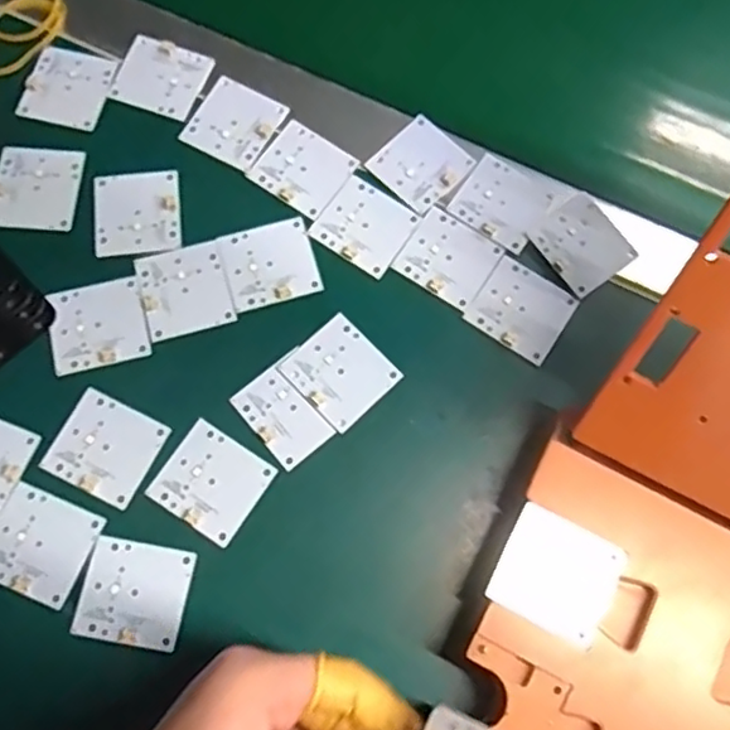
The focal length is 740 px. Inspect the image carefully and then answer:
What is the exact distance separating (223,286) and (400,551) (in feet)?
0.531

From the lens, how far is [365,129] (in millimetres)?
410

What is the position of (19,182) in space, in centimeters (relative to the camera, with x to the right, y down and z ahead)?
(-18.6, -9.9, 40.0)

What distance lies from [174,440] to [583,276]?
0.745 ft

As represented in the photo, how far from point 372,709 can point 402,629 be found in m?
0.083

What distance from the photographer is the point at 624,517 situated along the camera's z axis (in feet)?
1.084

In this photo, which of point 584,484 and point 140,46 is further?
point 140,46

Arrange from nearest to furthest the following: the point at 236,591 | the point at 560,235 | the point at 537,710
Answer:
the point at 537,710 < the point at 236,591 < the point at 560,235

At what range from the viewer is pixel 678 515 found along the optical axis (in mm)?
327

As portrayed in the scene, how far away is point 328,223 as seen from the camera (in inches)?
15.65

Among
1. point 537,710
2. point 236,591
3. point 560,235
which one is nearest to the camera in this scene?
point 537,710

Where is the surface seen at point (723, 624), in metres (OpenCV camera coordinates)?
(0.154, 0.111, 0.317)

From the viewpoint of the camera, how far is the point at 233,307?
38.3 centimetres

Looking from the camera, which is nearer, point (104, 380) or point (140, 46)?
point (104, 380)

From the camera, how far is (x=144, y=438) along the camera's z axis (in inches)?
14.45

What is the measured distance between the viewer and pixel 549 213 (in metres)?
0.400

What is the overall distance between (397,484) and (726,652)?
160mm

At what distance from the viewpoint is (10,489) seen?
14.09 inches

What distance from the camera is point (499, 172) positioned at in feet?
1.337

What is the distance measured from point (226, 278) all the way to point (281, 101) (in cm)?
10.9

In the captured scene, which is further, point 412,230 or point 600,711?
point 412,230

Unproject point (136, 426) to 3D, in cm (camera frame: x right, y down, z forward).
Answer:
(-11.3, 3.0, 36.9)

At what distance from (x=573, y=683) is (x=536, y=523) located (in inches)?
2.60
